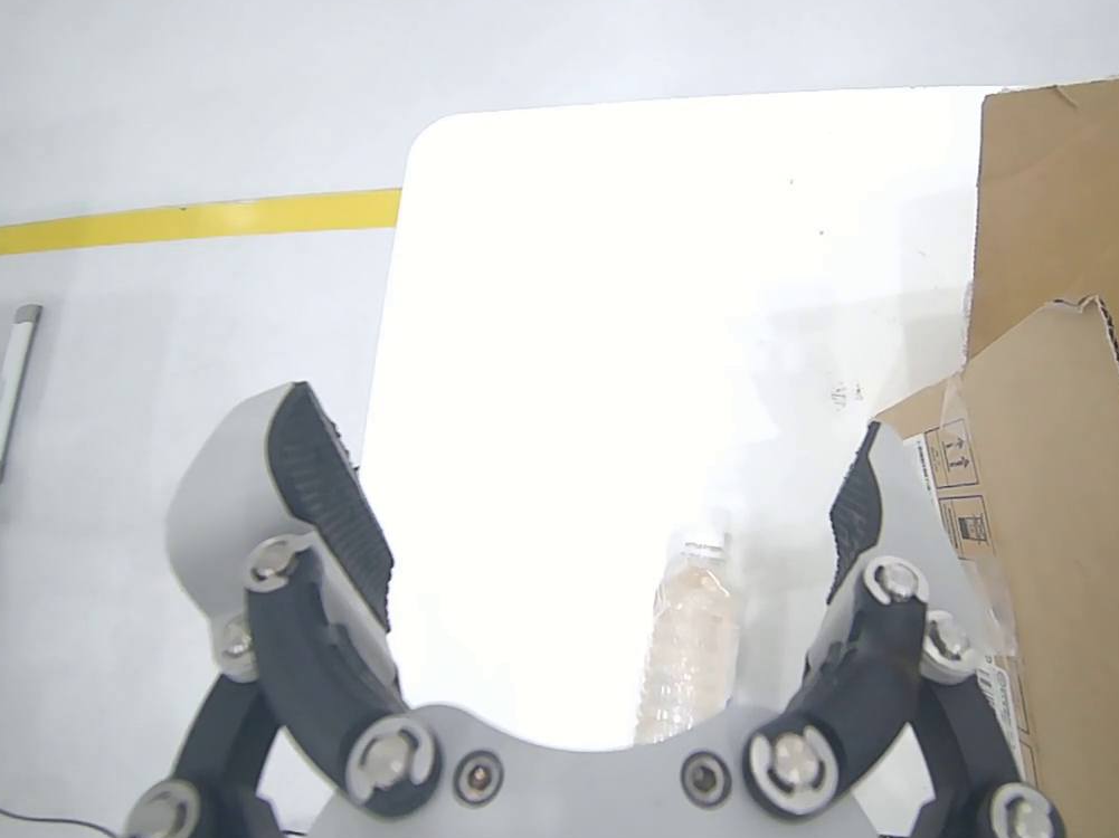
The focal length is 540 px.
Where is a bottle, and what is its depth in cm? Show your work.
Position in the image: (691, 632)
Edges: (649, 633), (738, 647)
Size in pixels = √((738 - 649)² + (647 - 633)²) = 90 px
Physical size ≈ 6.6 cm
Distance = focal length · physical size / size in pixels = 540 · 6.6 / 90 = 39.6 cm
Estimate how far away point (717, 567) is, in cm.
41.0
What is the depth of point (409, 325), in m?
0.498
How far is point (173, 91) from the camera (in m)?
1.437
